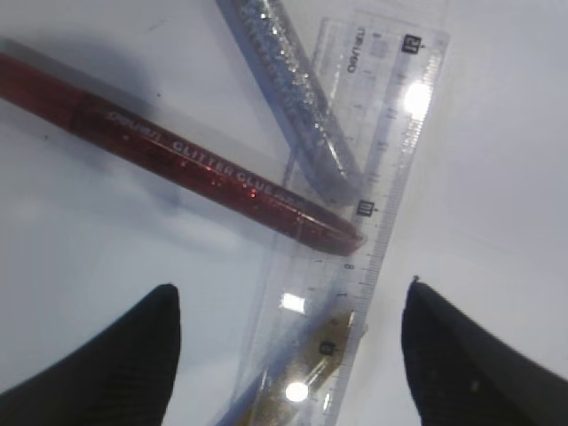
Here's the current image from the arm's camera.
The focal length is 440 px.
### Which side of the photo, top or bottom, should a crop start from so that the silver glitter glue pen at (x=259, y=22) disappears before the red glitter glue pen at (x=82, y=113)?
top

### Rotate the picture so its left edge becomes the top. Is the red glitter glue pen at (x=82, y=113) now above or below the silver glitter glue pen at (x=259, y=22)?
above

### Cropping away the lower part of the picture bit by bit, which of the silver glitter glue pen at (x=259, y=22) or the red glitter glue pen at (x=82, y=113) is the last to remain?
the silver glitter glue pen

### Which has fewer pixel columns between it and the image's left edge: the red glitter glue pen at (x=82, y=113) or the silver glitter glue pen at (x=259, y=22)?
the red glitter glue pen

